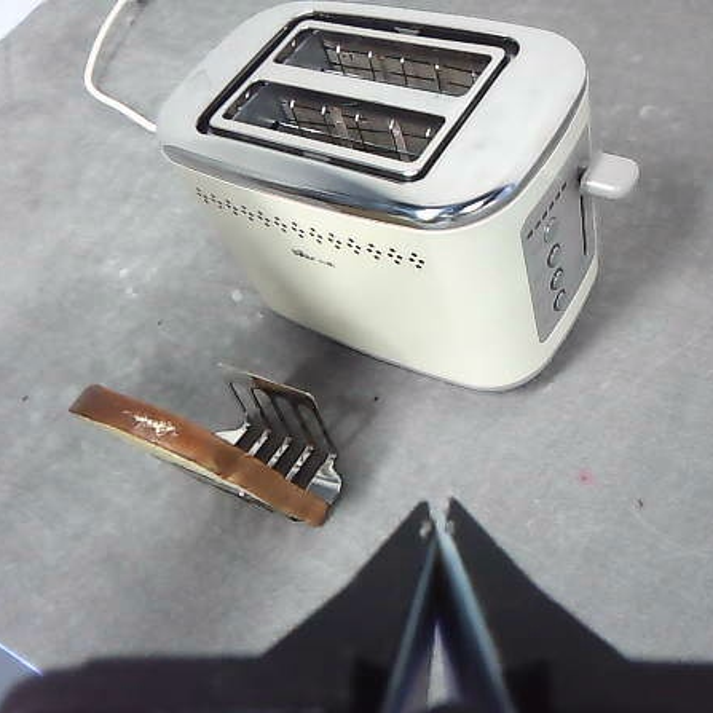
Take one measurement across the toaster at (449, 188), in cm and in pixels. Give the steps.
Real span ≈ 27.7 cm
Opposite edges: (184, 79), (597, 249)
Span in the image = √((597 - 184)² + (249 - 79)²) = 447 px
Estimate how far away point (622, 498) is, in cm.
43.6
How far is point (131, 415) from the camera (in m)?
0.360
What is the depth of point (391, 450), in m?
0.488
